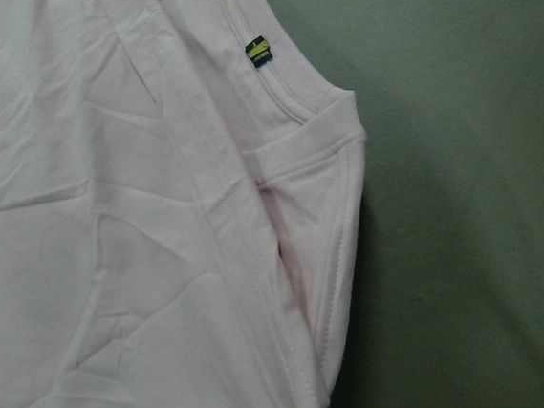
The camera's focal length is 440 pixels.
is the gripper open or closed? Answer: can't tell, no gripper in view
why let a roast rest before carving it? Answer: resting helps the meat hold on to its juices when you cut it.
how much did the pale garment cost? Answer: can't tell from the photo
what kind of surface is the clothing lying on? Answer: it's lying on a plain, dull green surface.
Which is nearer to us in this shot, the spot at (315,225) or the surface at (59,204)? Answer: The spot at (315,225).
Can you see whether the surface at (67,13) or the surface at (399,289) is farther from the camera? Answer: The surface at (67,13).
